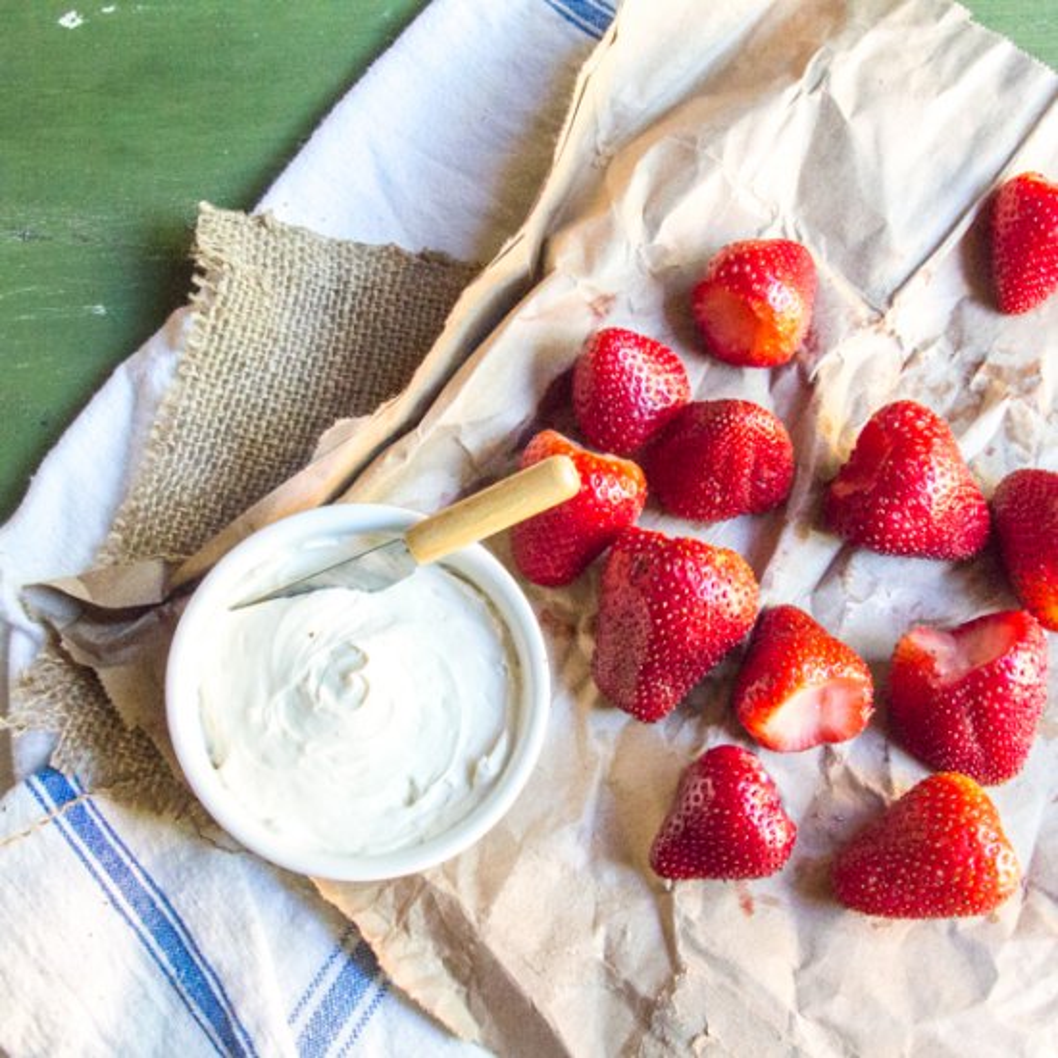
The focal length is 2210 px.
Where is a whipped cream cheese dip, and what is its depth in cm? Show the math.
Location: (360, 712)
Endpoints: (206, 739), (518, 678)
Apparent span = sqrt((518 - 206)^2 + (739 - 678)^2) = 318 px
Real span: about 7.9 cm
Depth = focal length * real span / apparent span = 2210 * 7.9 / 318 = 54.9 cm
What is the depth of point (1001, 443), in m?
0.599
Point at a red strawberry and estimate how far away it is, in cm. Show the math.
Location: (666, 618)
Endpoints: (620, 706), (706, 545)
Apparent span = sqrt((706 - 620)^2 + (706 - 545)^2) = 183 px
Real span: about 4.6 cm
Depth = focal length * real span / apparent span = 2210 * 4.6 / 183 = 55.6 cm
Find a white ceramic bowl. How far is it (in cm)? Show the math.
Location: (304, 558)
Endpoints: (177, 628), (535, 758)
Apparent span = sqrt((535 - 177)^2 + (758 - 628)^2) = 381 px
Real span: about 9.4 cm
Depth = focal length * real span / apparent span = 2210 * 9.4 / 381 = 54.5 cm
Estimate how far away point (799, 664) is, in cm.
56.4
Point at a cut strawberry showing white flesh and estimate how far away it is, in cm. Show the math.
Location: (970, 695)
Endpoints: (928, 762), (1022, 610)
Apparent span = sqrt((1022 - 928)^2 + (762 - 610)^2) = 179 px
Real span: about 4.6 cm
Depth = focal length * real span / apparent span = 2210 * 4.6 / 179 = 56.8 cm
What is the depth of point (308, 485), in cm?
55.8
